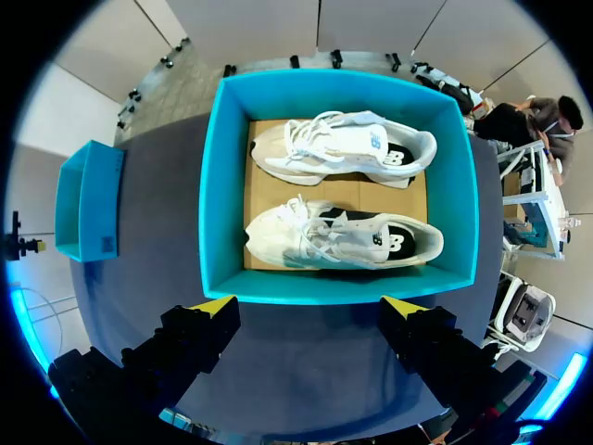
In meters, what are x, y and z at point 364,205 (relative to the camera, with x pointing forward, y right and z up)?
(0.338, 0.099, 0.041)

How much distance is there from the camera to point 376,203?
337 millimetres

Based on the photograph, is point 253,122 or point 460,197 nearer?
point 460,197

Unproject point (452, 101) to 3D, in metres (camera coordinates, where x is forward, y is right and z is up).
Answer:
(0.203, 0.235, 0.208)

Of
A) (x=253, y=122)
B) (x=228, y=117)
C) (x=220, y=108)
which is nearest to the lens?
(x=220, y=108)

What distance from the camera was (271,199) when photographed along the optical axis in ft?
1.102

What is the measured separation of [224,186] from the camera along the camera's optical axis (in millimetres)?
253

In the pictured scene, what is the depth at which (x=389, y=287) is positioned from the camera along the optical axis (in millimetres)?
228

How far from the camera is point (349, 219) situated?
0.819 feet

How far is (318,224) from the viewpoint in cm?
25.9

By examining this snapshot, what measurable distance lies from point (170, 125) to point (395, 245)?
558mm

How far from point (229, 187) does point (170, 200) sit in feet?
0.636

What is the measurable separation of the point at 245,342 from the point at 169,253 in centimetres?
25.0

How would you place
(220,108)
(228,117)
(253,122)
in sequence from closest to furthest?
(220,108) → (228,117) → (253,122)

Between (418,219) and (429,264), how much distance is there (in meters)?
0.093

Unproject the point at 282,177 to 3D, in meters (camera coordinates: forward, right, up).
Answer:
(0.308, -0.044, 0.082)

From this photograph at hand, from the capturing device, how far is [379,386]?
0.347m

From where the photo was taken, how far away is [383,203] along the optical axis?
1.108 feet

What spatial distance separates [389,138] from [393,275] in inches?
8.90

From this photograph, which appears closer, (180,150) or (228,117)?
(228,117)

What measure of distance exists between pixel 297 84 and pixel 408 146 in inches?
8.05

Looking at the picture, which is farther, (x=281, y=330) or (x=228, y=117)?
(x=281, y=330)

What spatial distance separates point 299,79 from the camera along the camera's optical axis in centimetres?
21.6
